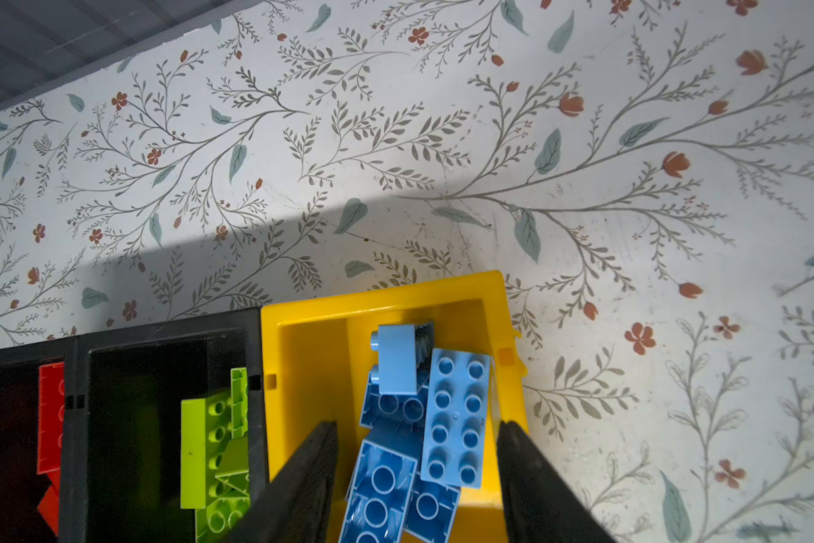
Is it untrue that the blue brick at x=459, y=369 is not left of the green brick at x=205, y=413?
No
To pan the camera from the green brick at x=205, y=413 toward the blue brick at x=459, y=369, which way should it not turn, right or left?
Left
